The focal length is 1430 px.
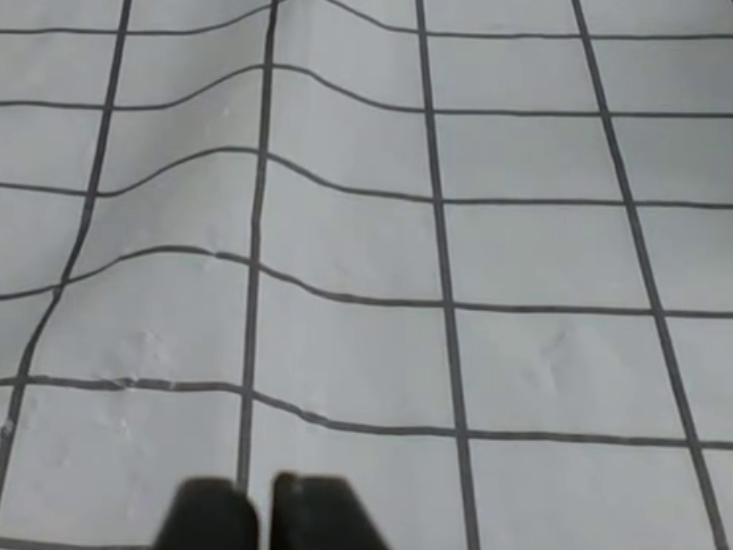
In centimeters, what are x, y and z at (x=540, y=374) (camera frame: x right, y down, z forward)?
(3.7, 2.1, 31.4)

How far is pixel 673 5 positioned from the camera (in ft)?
1.438

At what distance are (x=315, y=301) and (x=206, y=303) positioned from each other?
2.7 centimetres

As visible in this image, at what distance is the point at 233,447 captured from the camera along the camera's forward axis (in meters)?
0.283

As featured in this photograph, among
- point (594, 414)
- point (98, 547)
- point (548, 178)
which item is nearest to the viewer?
point (98, 547)

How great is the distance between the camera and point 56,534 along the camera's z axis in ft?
0.869

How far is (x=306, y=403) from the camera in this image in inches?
11.73

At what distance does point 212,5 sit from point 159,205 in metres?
0.110

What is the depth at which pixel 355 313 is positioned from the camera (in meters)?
0.323

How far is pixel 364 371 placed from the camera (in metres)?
0.309

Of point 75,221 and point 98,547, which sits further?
point 75,221

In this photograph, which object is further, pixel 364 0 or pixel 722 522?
pixel 364 0

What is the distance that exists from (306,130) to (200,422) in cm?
10.4

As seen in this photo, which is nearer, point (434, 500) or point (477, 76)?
point (434, 500)

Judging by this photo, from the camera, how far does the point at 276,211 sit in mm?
337

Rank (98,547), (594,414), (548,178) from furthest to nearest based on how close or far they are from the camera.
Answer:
(548,178), (594,414), (98,547)

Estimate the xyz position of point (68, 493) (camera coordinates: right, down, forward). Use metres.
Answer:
(-0.057, 0.042, 0.272)

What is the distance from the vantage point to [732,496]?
293mm

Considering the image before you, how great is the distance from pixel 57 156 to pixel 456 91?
111 mm

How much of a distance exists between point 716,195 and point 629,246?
0.033 m

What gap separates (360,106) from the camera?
0.384 meters

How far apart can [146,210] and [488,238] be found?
0.082 metres

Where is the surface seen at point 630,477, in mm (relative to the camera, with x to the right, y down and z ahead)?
(52, 40, 294)
